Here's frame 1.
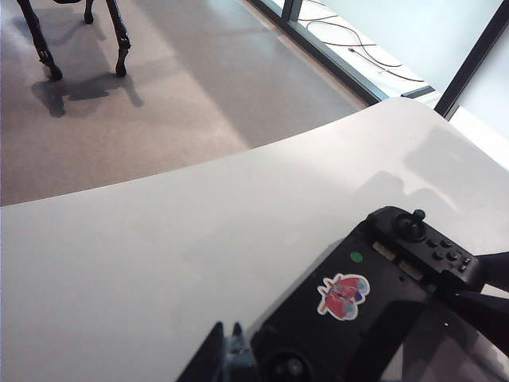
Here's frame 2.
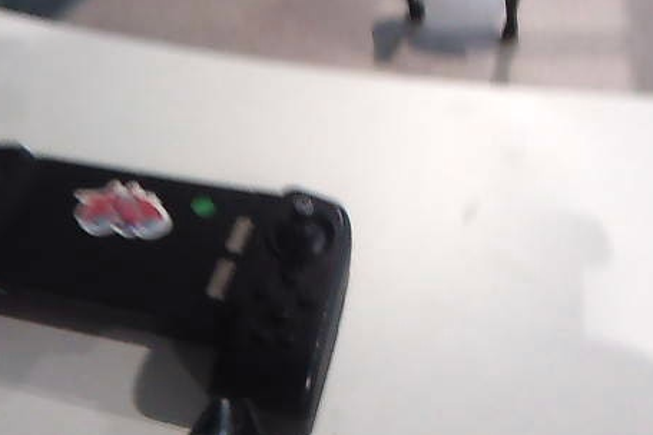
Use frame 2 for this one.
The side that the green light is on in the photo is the left.
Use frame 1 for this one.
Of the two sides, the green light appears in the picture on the right.
